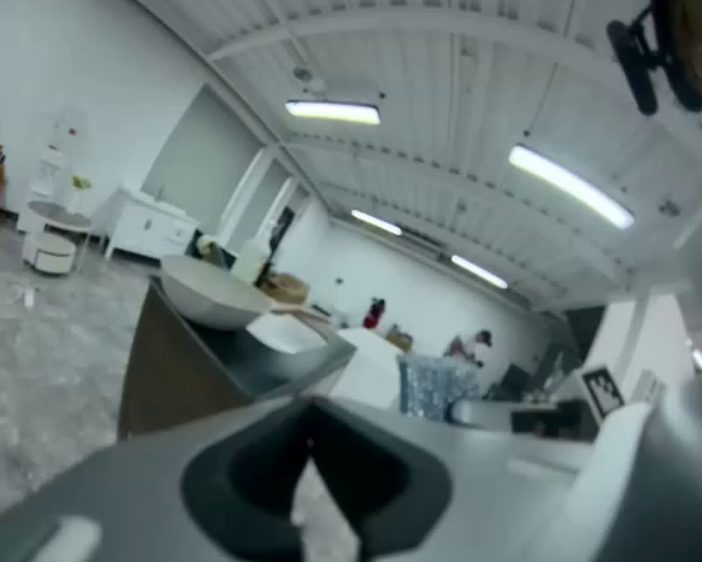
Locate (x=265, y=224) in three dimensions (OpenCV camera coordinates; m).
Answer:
(-1.722, -1.185, 4.259)

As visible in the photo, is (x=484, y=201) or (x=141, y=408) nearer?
(x=141, y=408)

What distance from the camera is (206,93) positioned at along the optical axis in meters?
2.007

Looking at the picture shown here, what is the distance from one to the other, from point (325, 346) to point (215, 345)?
0.479 m

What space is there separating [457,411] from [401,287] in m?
5.178

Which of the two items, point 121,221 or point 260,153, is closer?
point 121,221

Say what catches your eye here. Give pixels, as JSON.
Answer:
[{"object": "pan", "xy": [220, 298]}]

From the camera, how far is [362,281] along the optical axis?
17.679ft

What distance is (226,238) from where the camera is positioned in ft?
11.169

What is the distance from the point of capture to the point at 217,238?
3.251m

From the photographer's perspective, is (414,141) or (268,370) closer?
(268,370)

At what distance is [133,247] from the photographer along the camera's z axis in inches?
67.77

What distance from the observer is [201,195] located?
8.929ft

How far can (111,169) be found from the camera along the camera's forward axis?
1419 mm

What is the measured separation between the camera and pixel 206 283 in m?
0.554

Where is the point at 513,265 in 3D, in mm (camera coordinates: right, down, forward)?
(3048, -290, 3870)

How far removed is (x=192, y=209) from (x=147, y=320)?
10.121 ft

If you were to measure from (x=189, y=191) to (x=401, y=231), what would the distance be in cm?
411.0
